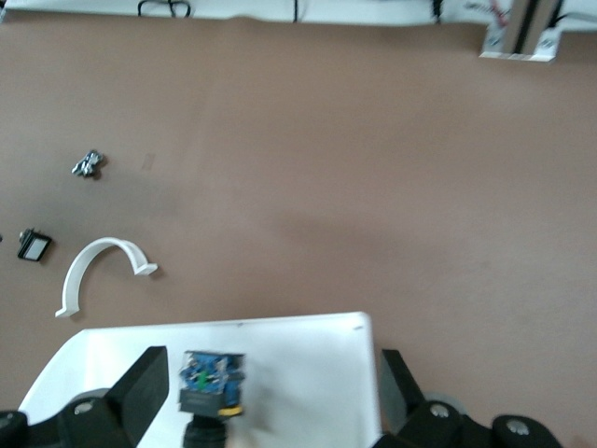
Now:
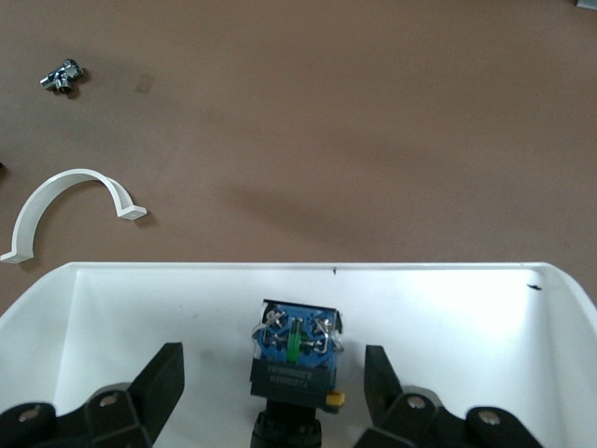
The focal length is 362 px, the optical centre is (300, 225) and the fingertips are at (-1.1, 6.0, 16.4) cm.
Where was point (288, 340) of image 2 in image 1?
[199, 376]
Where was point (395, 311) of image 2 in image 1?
[277, 349]
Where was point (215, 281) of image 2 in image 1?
[171, 337]
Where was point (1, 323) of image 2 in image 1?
[41, 377]
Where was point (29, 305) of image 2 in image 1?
[60, 364]
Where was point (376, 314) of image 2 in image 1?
[265, 352]
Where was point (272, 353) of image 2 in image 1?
[190, 384]
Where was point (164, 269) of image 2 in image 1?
[141, 331]
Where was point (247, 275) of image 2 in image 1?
[189, 331]
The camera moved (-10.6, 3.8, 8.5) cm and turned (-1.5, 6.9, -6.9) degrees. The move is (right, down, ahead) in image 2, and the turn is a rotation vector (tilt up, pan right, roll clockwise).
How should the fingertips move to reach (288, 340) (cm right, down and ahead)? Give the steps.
In image 1: (199, 376)
Lens distortion: small
Without the rotation = (199, 376) rotated by (1.5, -6.9, 6.9) degrees = (134, 355)
Parallax in x = 134 − 288 = -154 px
Pixels from centre = 134 − 300 = -166 px
Depth = (focal length × move right − pixels from centre × move ahead) ÷ parallax = (362 × (-10.6) − (-166) × 8.5) ÷ (-154) = (-3837.2 − (-1411)) ÷ (-154) = -2426.2 ÷ (-154) = 15.8 cm
Right of the camera = (x − centre x) × depth ÷ focal length = (288 − 300) × 15.8 ÷ 362 = -0.5 cm
Down from the camera = (y − centre y) × depth ÷ focal length = (340 − 225) × 15.8 ÷ 362 = 5.0 cm
From the fingertips = (right, down, depth) − fingertips = (-0.5, 5.0, 15.8) − (-1.1, 6.0, 16.4) = (0.6, -1.0, -0.6) cm
Between the fingers? yes
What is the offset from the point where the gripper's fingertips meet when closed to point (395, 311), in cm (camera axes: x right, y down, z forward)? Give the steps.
In image 1: (277, 349)
Lens distortion: small
Without the rotation = (277, 349) rotated by (1.5, -6.9, 6.9) degrees = (219, 334)
Parallax in x = 219 − 395 = -176 px
Pixels from centre = 219 − 300 = -81 px
Depth = (focal length × move right − pixels from centre × move ahead) ÷ parallax = (362 × (-10.6) − (-81) × 8.5) ÷ (-176) = (-3837.2 − (-688.5)) ÷ (-176) = -3148.7 ÷ (-176) = 17.9 cm
Right of the camera = (x − centre x) × depth ÷ focal length = (395 − 300) × 17.9 ÷ 362 = 4.7 cm
Down from the camera = (y − centre y) × depth ÷ focal length = (311 − 225) × 17.9 ÷ 362 = 4.3 cm
From the fingertips = (right, down, depth) − fingertips = (4.7, 4.3, 17.9) − (-1.1, 6.0, 16.4) = (5.8, -1.7, 1.5) cm
Between the fingers? no
